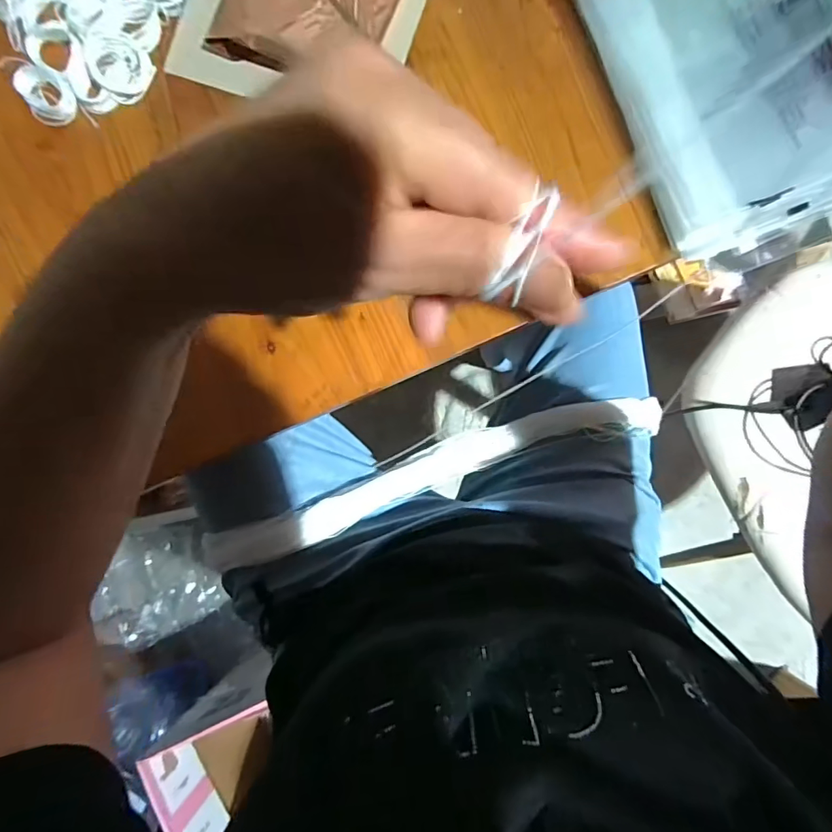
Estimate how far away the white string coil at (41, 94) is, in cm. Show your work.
Edges: (23, 62), (68, 124)
Actual size: about 5.3 cm
Size in the image = sqrt((68 - 23)^2 + (124 - 62)^2) = 77 px
Focal length: about 480 px
Distance from the camera = focal length * actual size / size in the image = 480 * 5.3 / 77 = 33.0 cm
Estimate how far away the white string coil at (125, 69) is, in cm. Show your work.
Edges: (105, 35), (105, 113)
Actual size: about 5.4 cm
Size in the image = 113 - 35 = 78 px
Distance from the camera = focal length * actual size / size in the image = 480 * 5.4 / 78 = 33.2 cm
